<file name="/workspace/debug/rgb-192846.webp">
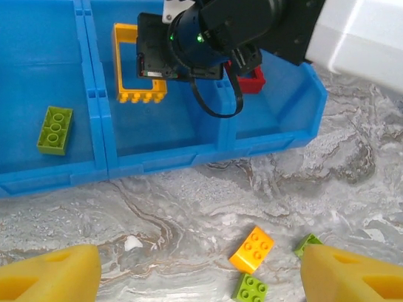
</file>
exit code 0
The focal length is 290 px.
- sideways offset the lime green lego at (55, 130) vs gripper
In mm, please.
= left by 194
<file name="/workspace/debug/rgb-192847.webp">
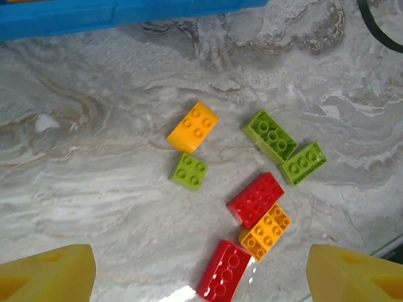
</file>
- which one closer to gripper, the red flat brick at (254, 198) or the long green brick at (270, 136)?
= red flat brick
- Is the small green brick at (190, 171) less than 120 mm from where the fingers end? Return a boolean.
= False
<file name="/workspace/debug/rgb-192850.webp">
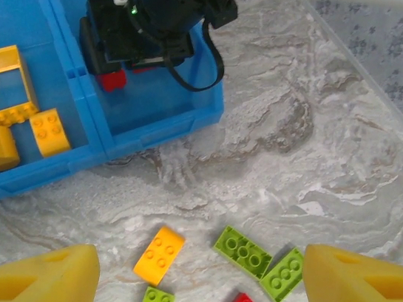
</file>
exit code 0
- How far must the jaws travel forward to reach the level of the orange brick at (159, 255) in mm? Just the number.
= 170
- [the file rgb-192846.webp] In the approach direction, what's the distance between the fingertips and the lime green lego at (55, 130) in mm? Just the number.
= 290
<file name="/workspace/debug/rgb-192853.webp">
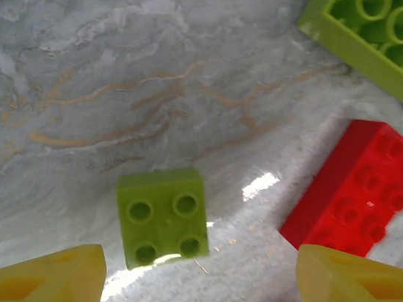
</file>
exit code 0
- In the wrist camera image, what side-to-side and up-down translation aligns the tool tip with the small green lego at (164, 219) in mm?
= left by 13, up by 5
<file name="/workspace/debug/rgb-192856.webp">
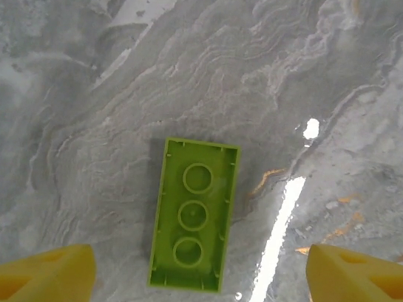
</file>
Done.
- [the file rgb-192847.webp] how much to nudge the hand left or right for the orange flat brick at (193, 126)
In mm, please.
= left by 8
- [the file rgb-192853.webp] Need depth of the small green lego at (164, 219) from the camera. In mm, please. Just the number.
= 104
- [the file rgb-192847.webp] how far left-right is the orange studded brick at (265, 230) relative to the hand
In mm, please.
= right by 74
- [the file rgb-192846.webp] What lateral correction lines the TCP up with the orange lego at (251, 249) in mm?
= right by 66
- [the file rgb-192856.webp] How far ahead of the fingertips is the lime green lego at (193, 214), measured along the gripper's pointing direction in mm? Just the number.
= 33
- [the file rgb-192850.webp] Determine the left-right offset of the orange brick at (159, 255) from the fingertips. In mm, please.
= left by 44
